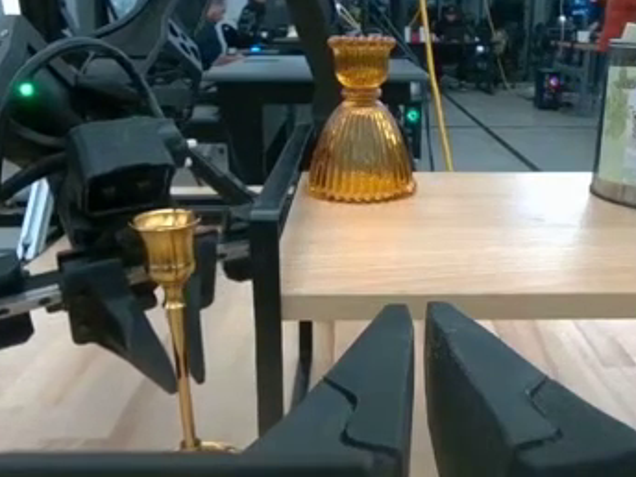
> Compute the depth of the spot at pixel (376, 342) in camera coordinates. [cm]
8.6
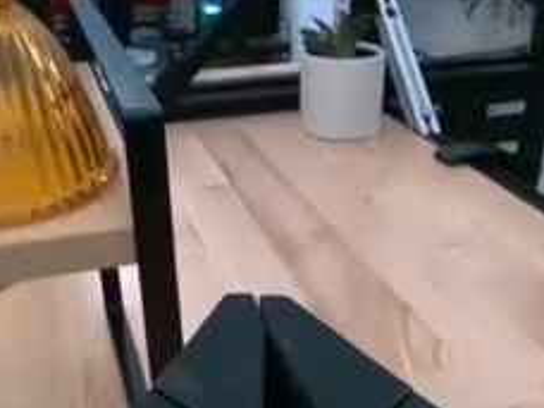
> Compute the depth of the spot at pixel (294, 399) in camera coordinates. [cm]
7.9
